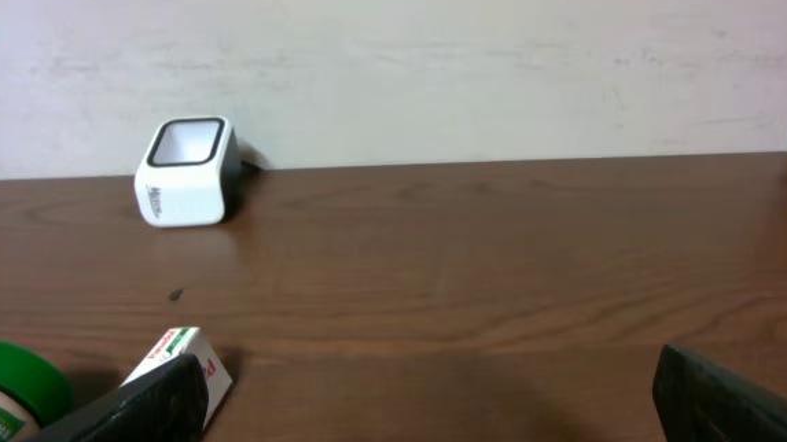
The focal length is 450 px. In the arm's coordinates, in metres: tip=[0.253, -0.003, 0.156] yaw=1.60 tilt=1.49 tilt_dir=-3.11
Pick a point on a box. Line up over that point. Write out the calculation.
Box: at (183, 339)
Going straight down, the gripper lands: below the image
Gap right in the image ≈ -0.147 m
Gap up in the image ≈ 0.131 m
Image right, in the arm's axes = (cos(yaw), sin(yaw)) = (cos(1.60), sin(1.60)) = (-0.029, 1.000)
Image up, in the arm's axes = (-sin(yaw), cos(yaw)) = (-1.000, -0.029)
Move = gap right * image right + gap up * image up = -0.147 * (-0.029, 1.000) + 0.131 * (-1.000, -0.029) = (-0.127, -0.151) m
Goal = tip + move = (0.253, -0.003) + (-0.127, -0.151) = (0.126, -0.154) m
Distance to move = sqrt((-0.127)^2 + (-0.151)^2) = 0.197 m
Already lined up (within 0.02 m)? 0.197 >= 0.02, so no
